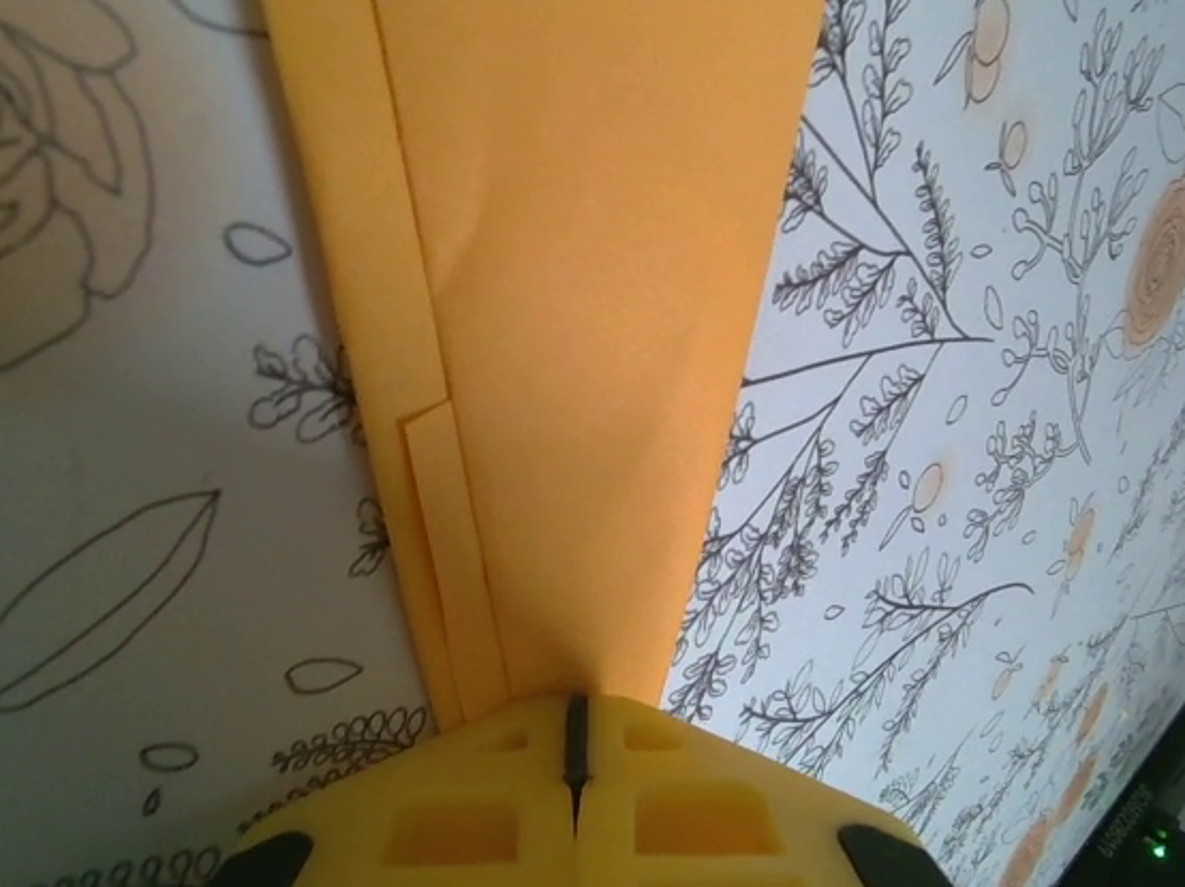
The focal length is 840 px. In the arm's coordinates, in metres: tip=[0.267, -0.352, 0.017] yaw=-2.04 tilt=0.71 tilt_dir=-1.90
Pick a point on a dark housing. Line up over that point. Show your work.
Dark housing: pixel (1177, 785)
Where the gripper would land: (559, 727)
Gap right in the picture ≈ 0.366 m
Gap up in the picture ≈ -0.234 m
Picture right, in the arm's axes = (cos(yaw), sin(yaw)) = (cos(-2.04), sin(-2.04)) = (-0.452, -0.892)
Picture up, in the arm's axes = (-sin(yaw), cos(yaw)) = (0.892, -0.452)
Move = gap right × picture right + gap up × picture up = 0.366 × (-0.452, -0.892) + (-0.234) × (0.892, -0.452) = (-0.374, -0.221) m
Goal = tip + move = (0.267, -0.352) + (-0.374, -0.221) = (-0.107, -0.573) m
Distance to move = √((-0.374)² + (-0.221)²) = 0.434 m
Lined up to begin with (within 0.02 m)? 0.434 ≥ 0.02, so no
